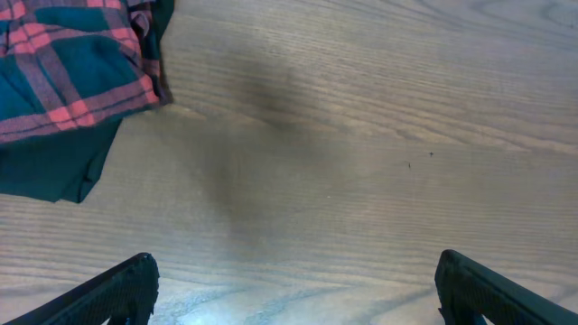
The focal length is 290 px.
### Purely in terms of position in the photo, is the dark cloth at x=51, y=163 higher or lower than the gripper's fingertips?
higher

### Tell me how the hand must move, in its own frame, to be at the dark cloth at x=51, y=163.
left 23.3 cm; down 5.3 cm; forward 18.1 cm

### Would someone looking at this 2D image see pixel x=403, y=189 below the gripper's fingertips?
no

